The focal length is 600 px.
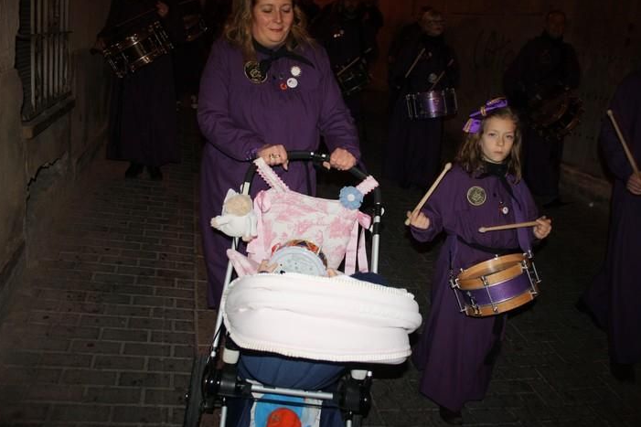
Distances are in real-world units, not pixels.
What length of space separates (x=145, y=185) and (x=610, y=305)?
5.37m

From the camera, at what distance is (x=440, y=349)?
3829mm

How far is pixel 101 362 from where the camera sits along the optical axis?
3.91m

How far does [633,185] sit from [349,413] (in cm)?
271

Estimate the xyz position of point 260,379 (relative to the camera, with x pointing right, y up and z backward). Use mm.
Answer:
(-276, -762, -2767)

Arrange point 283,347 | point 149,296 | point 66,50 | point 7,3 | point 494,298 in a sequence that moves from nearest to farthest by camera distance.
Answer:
1. point 283,347
2. point 494,298
3. point 7,3
4. point 149,296
5. point 66,50

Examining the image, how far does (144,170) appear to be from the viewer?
8025 millimetres

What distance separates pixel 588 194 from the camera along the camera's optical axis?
9332 millimetres

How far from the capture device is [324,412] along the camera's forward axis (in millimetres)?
2988

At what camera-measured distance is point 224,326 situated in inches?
118

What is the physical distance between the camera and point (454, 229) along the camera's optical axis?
3.68 metres

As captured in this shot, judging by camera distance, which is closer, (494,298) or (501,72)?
(494,298)

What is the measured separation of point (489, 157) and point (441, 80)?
4507 millimetres

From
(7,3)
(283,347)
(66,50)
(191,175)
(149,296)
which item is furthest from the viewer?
(191,175)

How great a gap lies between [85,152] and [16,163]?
10.1 ft

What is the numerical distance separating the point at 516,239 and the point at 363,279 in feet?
4.64

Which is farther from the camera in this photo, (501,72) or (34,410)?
(501,72)

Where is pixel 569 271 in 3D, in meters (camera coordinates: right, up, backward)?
(2.75, -0.64, -6.57)

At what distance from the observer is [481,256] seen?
12.0 feet

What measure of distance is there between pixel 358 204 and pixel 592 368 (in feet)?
9.17

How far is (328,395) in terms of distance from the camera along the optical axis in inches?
109

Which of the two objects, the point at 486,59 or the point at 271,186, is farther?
the point at 486,59

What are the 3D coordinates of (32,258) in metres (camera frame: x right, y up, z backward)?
(-2.41, -0.37, -5.08)
